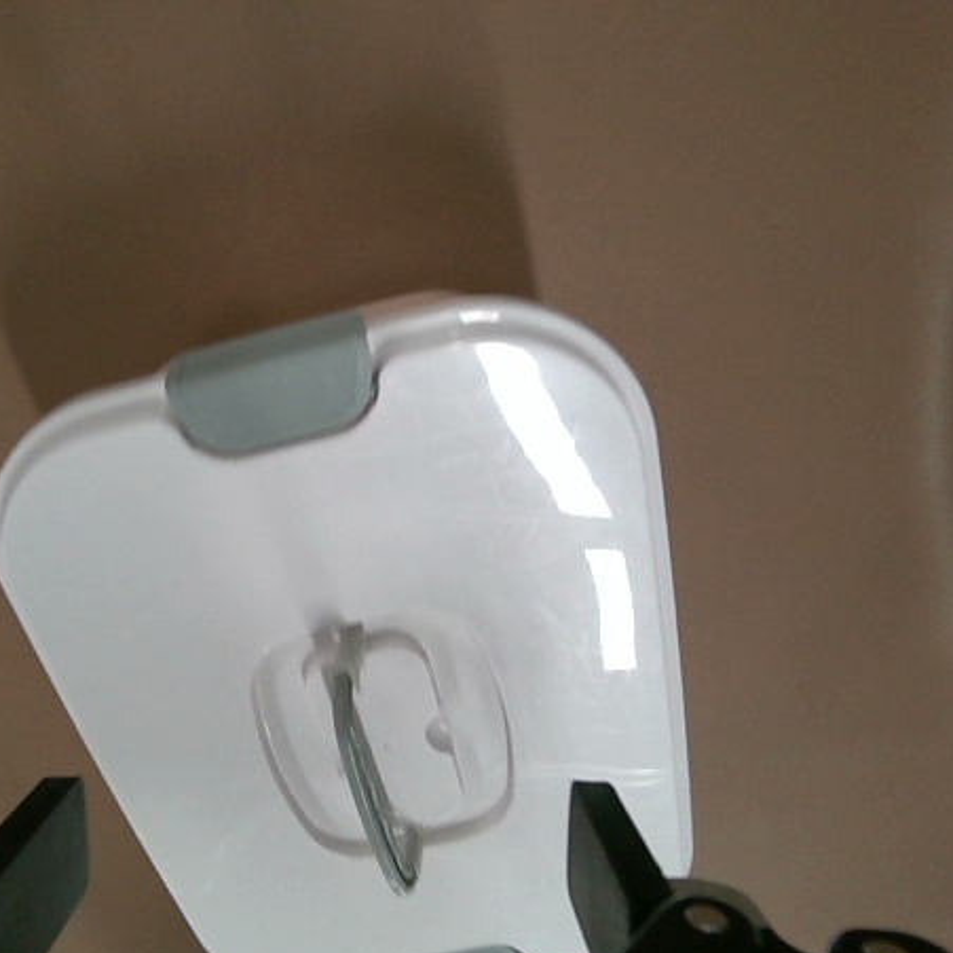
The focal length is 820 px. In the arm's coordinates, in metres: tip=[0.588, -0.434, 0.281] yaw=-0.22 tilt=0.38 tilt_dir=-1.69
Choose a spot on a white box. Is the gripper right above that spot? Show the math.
White box: pixel (206, 531)
Where the gripper would land: (330, 523)
Gap right in the image ~ -0.043 m
Gap up in the image ~ -0.001 m
Image right, in the arm's axes = (cos(yaw), sin(yaw)) = (cos(-0.22), sin(-0.22)) = (0.976, -0.218)
Image up, in the arm's axes = (-sin(yaw), cos(yaw)) = (0.218, 0.976)
Move = gap right * image right + gap up * image up = -0.043 * (0.976, -0.218) + (-0.001) * (0.218, 0.976) = (-0.042, 0.008) m
Target = tip + move = (0.588, -0.434) + (-0.042, 0.008) = (0.546, -0.426) m
Length of the move = sqrt((-0.042)**2 + 0.008**2) = 0.043 m
Lined up (within 0.02 m)? 0.043 >= 0.02, so no
